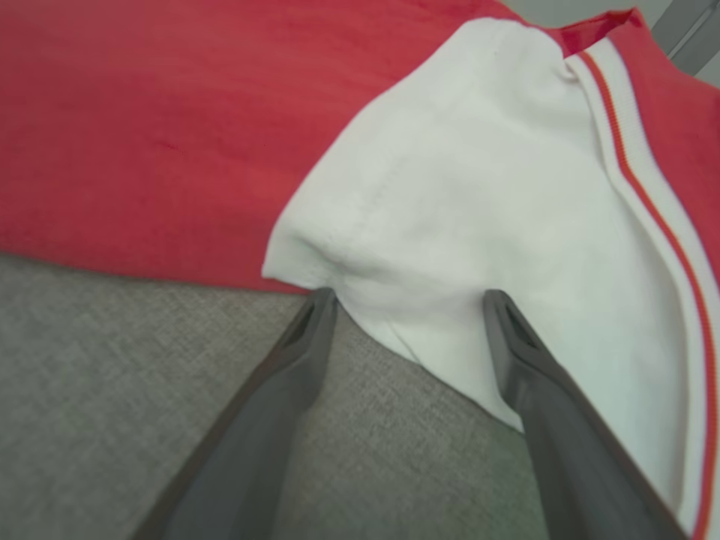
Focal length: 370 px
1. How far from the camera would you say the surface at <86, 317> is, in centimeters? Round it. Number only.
9
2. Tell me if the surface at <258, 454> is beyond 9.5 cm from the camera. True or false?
False
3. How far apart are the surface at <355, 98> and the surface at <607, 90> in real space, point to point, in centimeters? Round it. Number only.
8
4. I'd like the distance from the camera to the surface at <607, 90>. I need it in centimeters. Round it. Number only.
12
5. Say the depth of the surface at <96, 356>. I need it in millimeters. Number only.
88
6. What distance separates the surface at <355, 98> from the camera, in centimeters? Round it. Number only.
12
